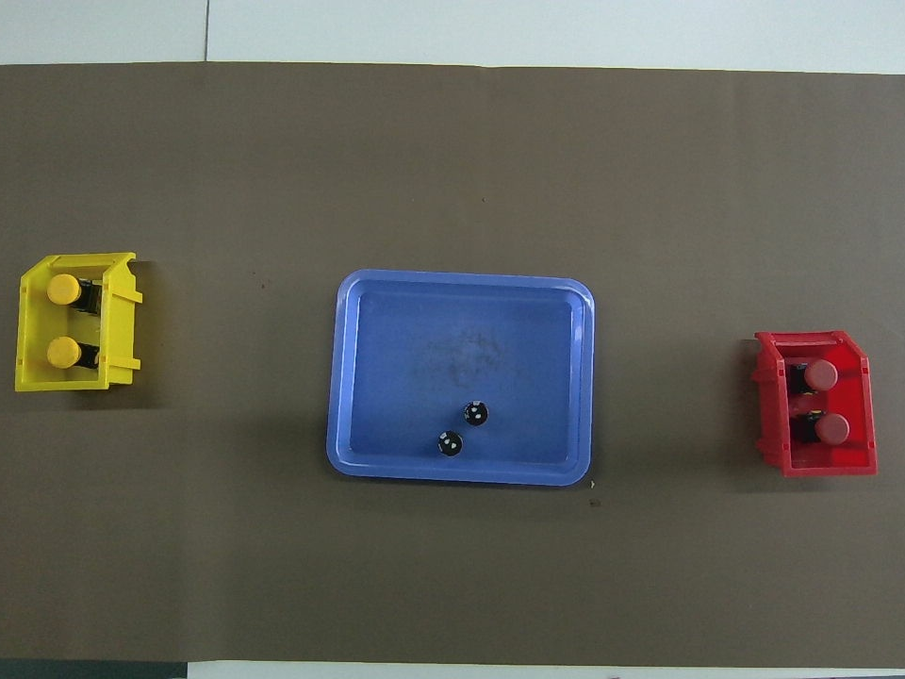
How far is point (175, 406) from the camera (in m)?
0.842
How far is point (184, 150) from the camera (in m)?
0.884
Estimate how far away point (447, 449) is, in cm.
79.3
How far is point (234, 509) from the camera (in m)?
0.836
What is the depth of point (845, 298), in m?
0.859
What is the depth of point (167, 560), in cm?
81.5
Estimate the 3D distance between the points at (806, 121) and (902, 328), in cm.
30.8
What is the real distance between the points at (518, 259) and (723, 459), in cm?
37.5
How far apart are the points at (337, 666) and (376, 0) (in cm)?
89.8
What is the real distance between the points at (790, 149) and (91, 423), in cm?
100.4
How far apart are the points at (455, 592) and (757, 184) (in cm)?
67.5
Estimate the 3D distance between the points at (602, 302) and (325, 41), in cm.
53.3
